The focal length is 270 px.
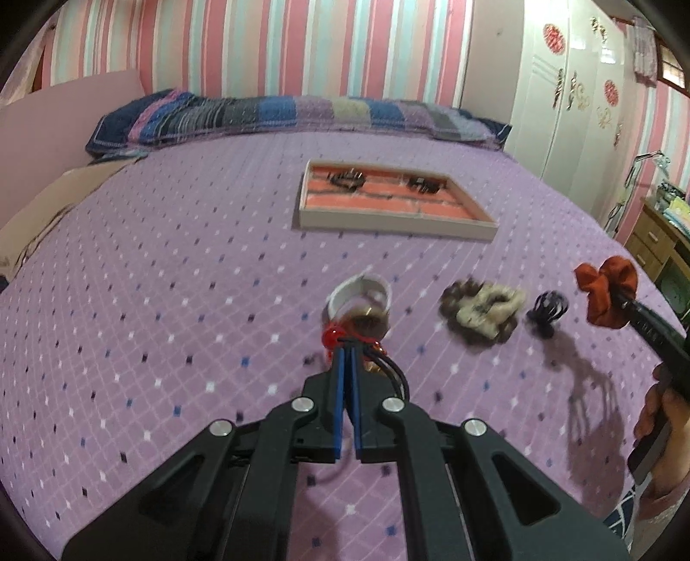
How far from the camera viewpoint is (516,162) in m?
1.083

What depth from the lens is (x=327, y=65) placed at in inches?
49.59

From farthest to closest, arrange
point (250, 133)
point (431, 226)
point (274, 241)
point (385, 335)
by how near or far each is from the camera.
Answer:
point (250, 133)
point (431, 226)
point (274, 241)
point (385, 335)

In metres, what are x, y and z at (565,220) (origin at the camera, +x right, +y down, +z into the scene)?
(0.647, -0.184, 0.564)

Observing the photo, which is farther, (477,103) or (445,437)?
(477,103)

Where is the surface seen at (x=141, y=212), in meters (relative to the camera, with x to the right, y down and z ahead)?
(-0.415, -0.144, 0.409)

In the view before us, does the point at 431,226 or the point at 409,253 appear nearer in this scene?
the point at 409,253

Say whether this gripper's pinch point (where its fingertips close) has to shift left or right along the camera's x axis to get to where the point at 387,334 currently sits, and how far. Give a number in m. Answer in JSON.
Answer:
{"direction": "right", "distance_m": 0.041}

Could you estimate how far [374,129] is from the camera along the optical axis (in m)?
1.026

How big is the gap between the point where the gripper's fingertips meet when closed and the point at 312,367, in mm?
94

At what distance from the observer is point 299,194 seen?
1.535 ft

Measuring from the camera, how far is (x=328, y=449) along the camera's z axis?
0.060m

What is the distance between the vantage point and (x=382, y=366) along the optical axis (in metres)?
0.139

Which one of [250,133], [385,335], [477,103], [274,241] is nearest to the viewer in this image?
[385,335]

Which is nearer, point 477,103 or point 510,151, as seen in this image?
point 510,151

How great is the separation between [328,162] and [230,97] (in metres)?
1.282

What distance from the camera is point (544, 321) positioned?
247mm

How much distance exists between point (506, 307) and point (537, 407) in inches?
4.17

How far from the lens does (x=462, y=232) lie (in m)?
0.395

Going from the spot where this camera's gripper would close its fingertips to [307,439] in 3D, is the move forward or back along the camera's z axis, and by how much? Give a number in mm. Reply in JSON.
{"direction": "back", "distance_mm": 68}

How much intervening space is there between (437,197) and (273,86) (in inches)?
58.17

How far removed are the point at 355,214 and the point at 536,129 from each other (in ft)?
5.111

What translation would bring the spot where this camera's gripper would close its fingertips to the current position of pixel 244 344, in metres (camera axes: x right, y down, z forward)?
(-0.090, 0.020, 0.092)

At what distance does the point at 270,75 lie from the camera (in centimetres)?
125.0

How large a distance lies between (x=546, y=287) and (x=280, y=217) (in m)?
0.434

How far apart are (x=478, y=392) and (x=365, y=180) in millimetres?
446

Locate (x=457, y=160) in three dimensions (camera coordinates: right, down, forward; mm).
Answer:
(409, -445, 831)
